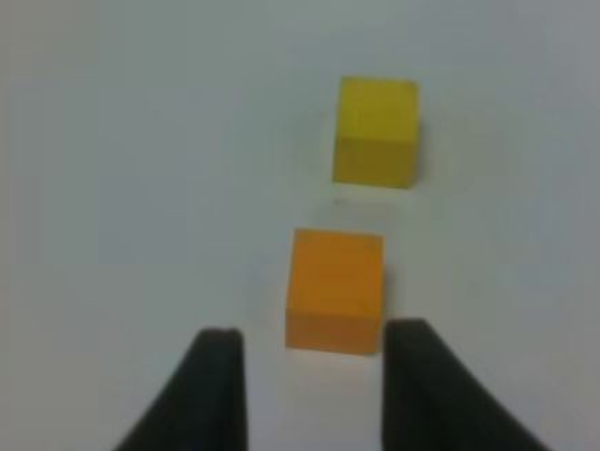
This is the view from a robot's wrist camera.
Q: Please say whether the yellow block at pixel column 376, row 130 is too wide for gripper fingers that open to 7 centimetres.
A: nope
Q: Image-space vertical direction needed to move the orange block at pixel column 336, row 291 onto the yellow block at pixel column 376, row 130: up or down?
A: up
Q: Hey, quick question: would the orange block at pixel column 336, row 291 be too wide for the gripper if the fingers open to 6.8 centimetres?
A: nope
